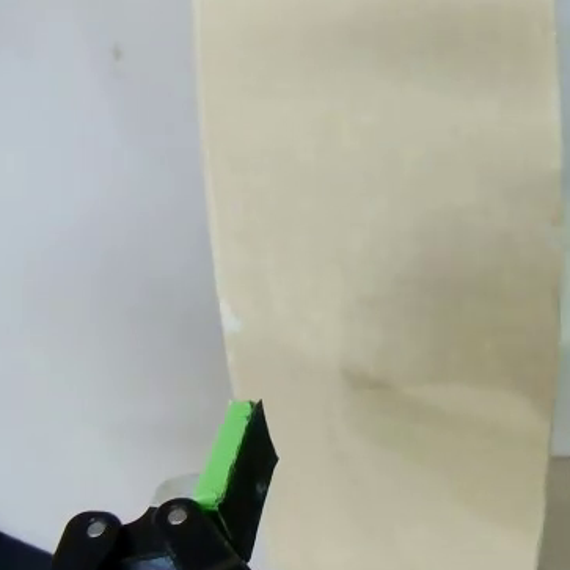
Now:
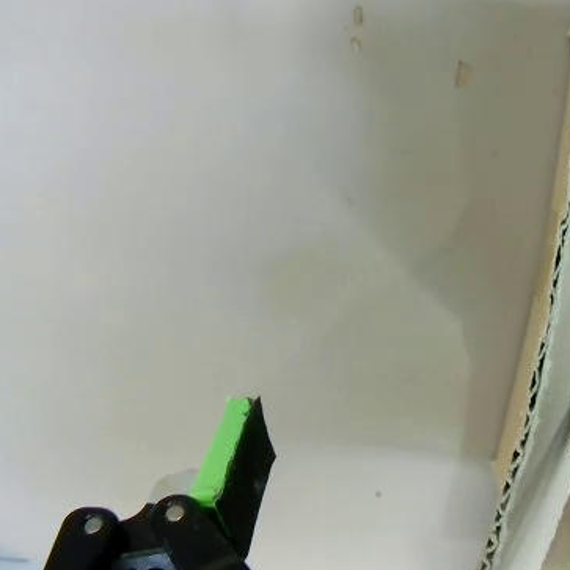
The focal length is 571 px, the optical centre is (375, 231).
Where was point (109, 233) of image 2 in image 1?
[5, 259]
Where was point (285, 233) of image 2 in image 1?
[107, 243]
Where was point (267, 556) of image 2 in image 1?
hidden
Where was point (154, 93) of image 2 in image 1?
[10, 147]
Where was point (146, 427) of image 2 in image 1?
[61, 415]
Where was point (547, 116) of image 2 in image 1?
hidden
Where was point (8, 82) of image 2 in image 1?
out of view
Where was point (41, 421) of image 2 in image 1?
out of view
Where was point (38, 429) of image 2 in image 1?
out of view
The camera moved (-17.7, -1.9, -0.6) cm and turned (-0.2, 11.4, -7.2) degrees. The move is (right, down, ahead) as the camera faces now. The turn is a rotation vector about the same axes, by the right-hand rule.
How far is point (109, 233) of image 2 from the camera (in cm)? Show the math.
Match in image 1: (5, 259)
Lens distortion: too large to triangulate
Depth by eye ≈ 29.1 cm
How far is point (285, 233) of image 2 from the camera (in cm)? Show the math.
Match in image 1: (107, 243)
Lens distortion: too large to triangulate
Depth by eye ≈ 28.9 cm
